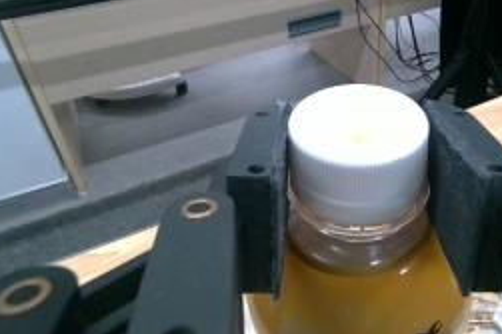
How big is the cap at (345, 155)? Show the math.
Real span ≈ 2.7 cm
Opposite edges: (291, 155), (427, 155)
Span in the image = 427 - 291 = 136 px
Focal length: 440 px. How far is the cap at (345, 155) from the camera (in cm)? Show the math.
Distance = focal length · real span / span in the image = 440 · 2.7 / 136 = 8.7 cm
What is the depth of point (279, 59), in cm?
217.0
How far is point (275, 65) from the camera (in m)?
2.116
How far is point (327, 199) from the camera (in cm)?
8.4
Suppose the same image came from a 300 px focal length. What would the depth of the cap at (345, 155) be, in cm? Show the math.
Distance = focal length · real span / span in the image = 300 · 2.7 / 136 = 6.0 cm
